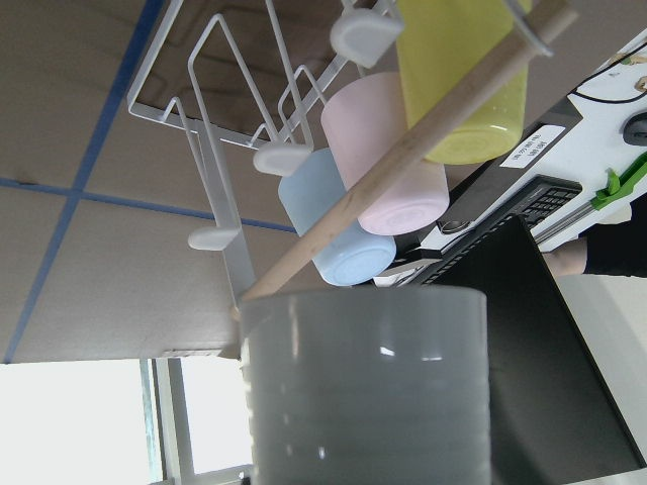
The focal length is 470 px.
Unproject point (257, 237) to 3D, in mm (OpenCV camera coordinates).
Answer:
(-81, -4, 560)

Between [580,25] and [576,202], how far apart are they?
64.2 centimetres

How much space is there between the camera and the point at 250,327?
130 mm

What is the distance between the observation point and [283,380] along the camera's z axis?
0.12m

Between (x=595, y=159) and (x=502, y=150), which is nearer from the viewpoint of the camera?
(x=502, y=150)

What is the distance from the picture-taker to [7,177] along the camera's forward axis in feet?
1.25

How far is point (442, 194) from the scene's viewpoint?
0.28 metres

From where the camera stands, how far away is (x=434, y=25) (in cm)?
23.3

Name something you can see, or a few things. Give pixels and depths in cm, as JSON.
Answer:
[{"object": "yellow cup", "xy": [441, 51], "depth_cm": 23.1}, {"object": "white IKEA cup", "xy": [363, 393], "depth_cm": 10.7}, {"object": "rack", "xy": [283, 158], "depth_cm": 20.7}, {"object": "pale wooden rod", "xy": [404, 158], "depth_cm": 20.9}]

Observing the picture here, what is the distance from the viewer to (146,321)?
2.189 ft

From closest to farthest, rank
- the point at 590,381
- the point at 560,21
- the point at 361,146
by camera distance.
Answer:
the point at 560,21, the point at 361,146, the point at 590,381

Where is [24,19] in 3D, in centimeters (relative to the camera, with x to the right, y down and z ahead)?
(-18.2, -13.5, 28.3)

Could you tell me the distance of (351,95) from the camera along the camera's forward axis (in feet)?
0.93

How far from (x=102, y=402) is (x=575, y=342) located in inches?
81.53

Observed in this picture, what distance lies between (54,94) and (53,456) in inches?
77.81

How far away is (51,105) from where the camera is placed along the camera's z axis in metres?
0.34

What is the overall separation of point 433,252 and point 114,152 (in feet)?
1.98
